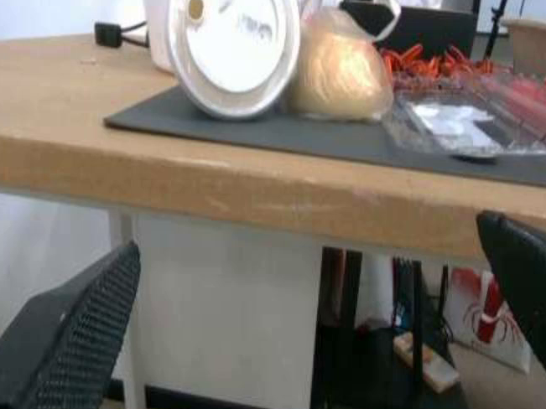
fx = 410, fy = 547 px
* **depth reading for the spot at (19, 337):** 8 centimeters
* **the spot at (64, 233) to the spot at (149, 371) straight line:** 34 centimeters
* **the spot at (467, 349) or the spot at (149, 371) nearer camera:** the spot at (149, 371)
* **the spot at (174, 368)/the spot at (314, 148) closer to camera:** the spot at (314, 148)
